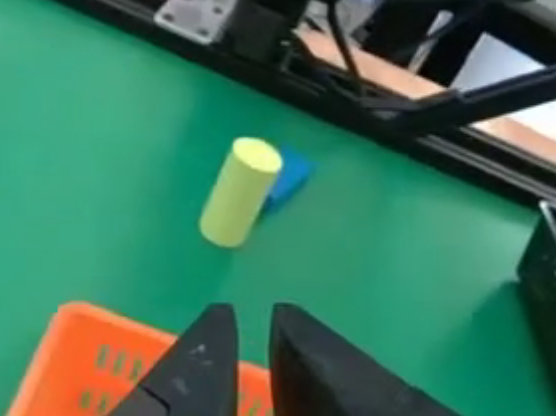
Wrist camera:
lens-to-spot at (515, 88) distance = 20.2 inches.
distance camera to the spot at (28, 86) = 16.3 inches.
the spot at (256, 8)–the spot at (28, 86) distance = 7.6 inches.
